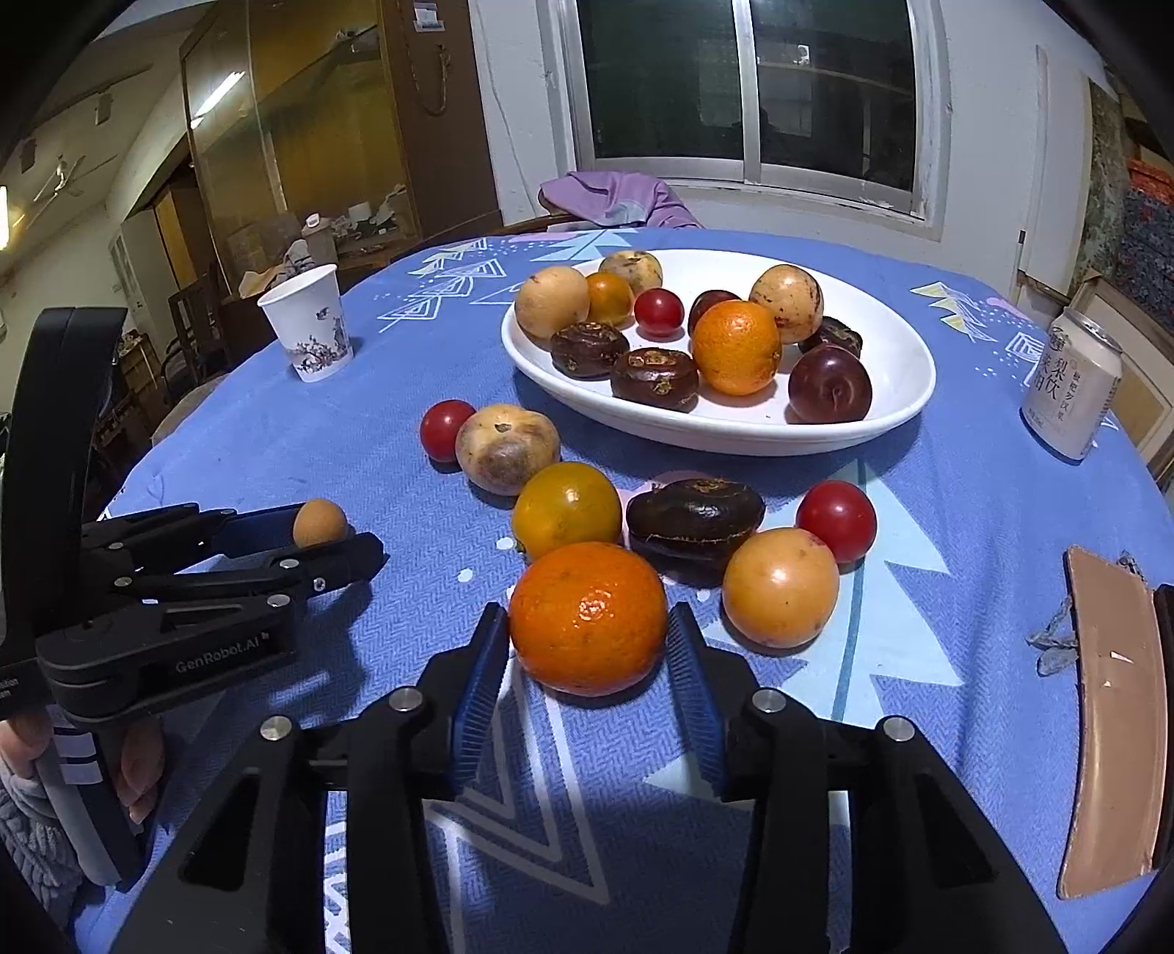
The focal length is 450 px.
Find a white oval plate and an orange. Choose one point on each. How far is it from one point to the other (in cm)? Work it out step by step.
White oval plate: pixel (752, 425), depth ≈ 15.2 cm
Orange: pixel (588, 607), depth ≈ 11.1 cm
Gap across the image ≈ 7.9 cm
Depth gap = 15.2 - 11.1 = 4.1 cm
Straight-line distance = √(gap across the image² + depth gap²) = √(7.9² + 4.1²) = 8.9 cm
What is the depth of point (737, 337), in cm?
18.9
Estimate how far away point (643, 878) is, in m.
0.09
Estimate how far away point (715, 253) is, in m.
0.32
